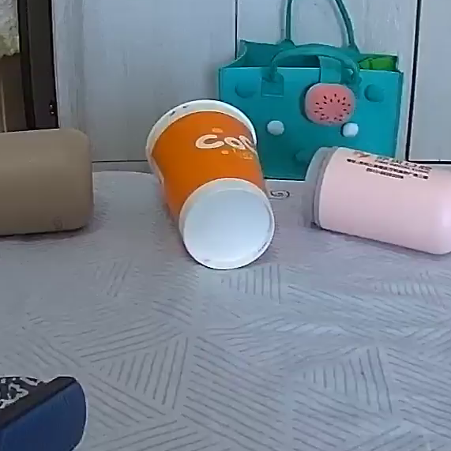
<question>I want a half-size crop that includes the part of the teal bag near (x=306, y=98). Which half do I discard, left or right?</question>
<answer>left</answer>
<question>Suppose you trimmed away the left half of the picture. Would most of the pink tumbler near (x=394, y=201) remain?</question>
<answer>yes</answer>
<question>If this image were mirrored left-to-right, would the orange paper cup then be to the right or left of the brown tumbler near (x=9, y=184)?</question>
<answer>left</answer>
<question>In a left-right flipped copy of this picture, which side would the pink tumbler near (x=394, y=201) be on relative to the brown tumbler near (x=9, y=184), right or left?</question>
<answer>left</answer>
